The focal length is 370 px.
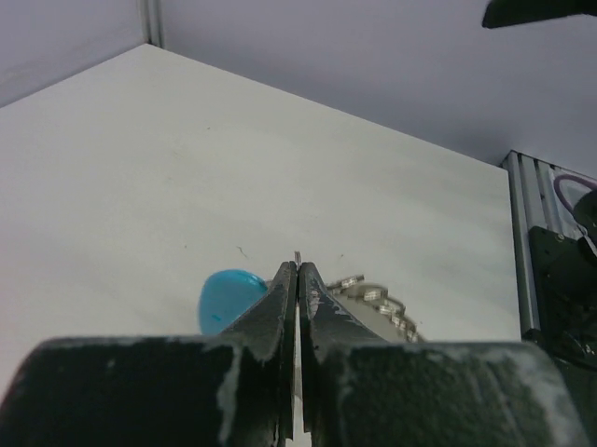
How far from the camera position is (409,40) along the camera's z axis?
59.7 centimetres

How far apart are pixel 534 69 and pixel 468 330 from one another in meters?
0.446

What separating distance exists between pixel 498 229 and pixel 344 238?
0.229 meters

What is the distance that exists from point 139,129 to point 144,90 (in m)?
0.110

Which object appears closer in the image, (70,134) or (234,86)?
(70,134)

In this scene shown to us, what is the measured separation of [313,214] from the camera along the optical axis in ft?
1.467

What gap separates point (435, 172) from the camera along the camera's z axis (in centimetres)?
56.2

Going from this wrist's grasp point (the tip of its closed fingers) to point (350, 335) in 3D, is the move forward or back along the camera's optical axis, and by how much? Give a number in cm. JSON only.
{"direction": "back", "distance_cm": 7.2}

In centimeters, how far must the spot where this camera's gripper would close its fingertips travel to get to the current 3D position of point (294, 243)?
26.1

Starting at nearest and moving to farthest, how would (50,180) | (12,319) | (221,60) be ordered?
(12,319) < (50,180) < (221,60)

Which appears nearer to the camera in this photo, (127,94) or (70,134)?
(70,134)

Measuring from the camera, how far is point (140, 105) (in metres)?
0.542

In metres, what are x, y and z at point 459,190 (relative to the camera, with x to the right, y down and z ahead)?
(0.232, -0.048, 0.541)

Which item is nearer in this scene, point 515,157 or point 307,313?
point 307,313

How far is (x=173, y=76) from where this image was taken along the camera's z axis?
2.036ft

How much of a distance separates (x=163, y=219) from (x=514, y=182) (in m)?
0.532

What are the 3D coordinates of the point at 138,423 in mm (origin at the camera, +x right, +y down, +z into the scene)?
(-13, 16, 29)

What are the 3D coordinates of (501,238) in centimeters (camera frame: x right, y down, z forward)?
(26.4, 2.2, 48.3)

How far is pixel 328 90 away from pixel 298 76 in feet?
0.215

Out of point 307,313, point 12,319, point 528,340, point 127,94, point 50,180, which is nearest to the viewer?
point 307,313

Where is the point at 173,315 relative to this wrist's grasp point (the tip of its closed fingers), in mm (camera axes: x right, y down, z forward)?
(-115, 64, 176)

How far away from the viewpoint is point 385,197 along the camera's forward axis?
49.6cm

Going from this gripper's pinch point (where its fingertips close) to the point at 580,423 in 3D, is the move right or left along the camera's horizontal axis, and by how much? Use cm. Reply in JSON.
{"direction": "right", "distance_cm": 2.5}

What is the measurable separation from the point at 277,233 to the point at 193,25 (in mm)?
522

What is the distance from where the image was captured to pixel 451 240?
461mm

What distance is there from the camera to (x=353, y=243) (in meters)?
0.426

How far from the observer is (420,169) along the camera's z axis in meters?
0.560
